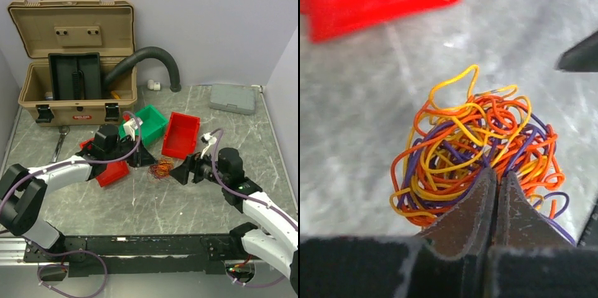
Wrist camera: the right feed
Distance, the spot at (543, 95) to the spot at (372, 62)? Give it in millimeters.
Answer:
Around 187 millimeters.
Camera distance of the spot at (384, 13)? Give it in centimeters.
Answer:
Around 24.3 centimeters.
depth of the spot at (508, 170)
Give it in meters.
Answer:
Around 0.148 meters.
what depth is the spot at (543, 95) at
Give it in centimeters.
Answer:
Around 37.3 centimeters.
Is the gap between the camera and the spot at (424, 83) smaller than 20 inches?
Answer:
Yes.
